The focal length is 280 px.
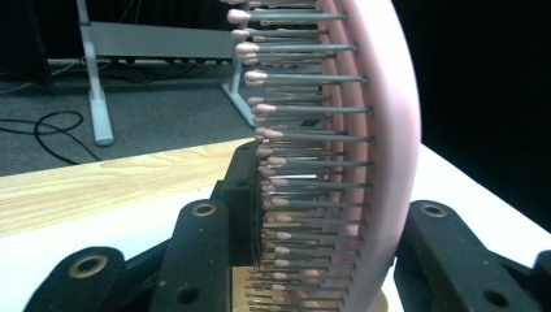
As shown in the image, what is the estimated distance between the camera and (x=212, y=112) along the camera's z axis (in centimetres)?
160.2

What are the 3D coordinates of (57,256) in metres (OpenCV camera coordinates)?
(-0.166, 0.077, 0.214)

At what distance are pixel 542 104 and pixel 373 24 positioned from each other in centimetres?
107.8

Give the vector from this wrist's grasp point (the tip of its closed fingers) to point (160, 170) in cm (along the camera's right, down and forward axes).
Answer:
(-14.5, 1.0, 21.9)

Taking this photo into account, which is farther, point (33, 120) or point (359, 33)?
point (33, 120)

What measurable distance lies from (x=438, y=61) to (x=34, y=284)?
1220 millimetres

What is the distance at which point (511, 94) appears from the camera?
2.869 feet

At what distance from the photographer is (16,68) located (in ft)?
3.981

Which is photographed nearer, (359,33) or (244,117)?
(359,33)

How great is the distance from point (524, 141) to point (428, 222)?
42.55 inches

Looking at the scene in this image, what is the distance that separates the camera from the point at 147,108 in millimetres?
1489

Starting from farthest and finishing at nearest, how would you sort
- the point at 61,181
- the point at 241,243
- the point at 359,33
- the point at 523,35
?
the point at 523,35
the point at 61,181
the point at 241,243
the point at 359,33

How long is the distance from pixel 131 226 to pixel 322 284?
0.217 meters

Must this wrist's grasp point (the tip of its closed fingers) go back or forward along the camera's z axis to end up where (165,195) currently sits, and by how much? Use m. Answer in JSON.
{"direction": "forward", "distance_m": 0.178}

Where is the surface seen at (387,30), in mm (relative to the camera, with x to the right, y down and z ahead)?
(24, -27, 61)

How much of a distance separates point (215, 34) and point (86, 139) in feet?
2.732

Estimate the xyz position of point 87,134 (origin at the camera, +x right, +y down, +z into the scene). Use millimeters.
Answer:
(-826, -97, 1233)

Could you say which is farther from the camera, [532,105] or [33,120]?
[33,120]

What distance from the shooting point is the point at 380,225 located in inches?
2.74

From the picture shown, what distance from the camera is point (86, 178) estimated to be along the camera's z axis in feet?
0.988

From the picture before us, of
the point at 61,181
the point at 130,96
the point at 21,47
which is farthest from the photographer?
the point at 130,96

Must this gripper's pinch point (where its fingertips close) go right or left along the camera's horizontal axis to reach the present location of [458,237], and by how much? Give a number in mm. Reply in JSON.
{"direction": "right", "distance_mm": 32}

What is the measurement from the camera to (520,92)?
0.856 meters

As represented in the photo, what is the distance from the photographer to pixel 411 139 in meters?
0.063

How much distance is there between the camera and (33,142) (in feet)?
3.694

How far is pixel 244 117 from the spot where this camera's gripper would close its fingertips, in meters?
1.540

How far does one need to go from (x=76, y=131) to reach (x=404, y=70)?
4.854 feet
